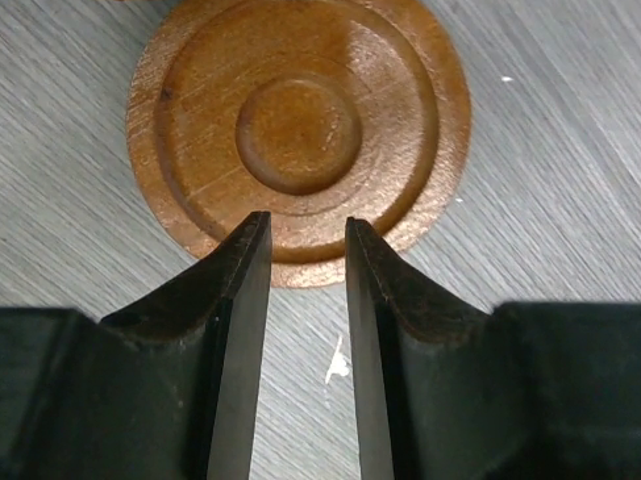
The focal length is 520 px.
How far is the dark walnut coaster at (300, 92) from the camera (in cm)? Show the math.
True size ~ 10.9 cm
Opposite edges: (141, 60), (458, 179)
Size in the image = sqrt((458 - 141)**2 + (179 - 60)**2) = 339 px
Depth = focal length * true size / size in the image = 520 * 10.9 / 339 = 16.7 cm
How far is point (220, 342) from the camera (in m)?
0.068
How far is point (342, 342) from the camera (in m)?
0.203
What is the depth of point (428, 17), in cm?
15.6
